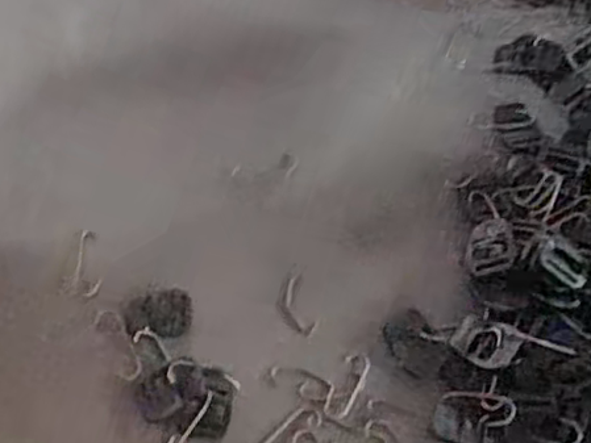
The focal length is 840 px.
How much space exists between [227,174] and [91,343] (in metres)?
0.149

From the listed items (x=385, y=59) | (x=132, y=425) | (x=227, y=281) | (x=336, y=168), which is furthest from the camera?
(x=385, y=59)

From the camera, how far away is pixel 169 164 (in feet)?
1.858

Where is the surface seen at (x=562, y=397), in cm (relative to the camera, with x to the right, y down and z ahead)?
(14.4, 9.5, 46.5)

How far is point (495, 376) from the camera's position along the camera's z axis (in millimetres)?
476

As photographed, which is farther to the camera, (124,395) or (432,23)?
(432,23)

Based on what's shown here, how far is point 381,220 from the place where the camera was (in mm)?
539

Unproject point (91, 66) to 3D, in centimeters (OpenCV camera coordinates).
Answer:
(-14.6, -11.1, 59.2)

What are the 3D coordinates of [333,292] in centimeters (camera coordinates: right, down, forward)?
(2.3, 4.3, 50.8)

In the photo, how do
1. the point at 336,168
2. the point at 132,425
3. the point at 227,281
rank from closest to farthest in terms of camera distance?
the point at 132,425 → the point at 227,281 → the point at 336,168

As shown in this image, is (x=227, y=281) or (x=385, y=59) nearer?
(x=227, y=281)

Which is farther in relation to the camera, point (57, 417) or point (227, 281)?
point (227, 281)

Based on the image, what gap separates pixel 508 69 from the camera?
1.984ft

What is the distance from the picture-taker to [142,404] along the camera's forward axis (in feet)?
1.516

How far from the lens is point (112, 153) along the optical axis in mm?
563

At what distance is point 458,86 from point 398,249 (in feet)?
0.492

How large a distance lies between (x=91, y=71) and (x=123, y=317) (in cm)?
19.6

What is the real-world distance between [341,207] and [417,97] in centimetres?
11.7

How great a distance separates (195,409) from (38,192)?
0.605ft

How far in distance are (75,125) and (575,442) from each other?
1.191 ft

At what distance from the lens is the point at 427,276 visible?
51.3cm

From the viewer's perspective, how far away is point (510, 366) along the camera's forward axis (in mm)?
477

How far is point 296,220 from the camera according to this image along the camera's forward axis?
539 mm
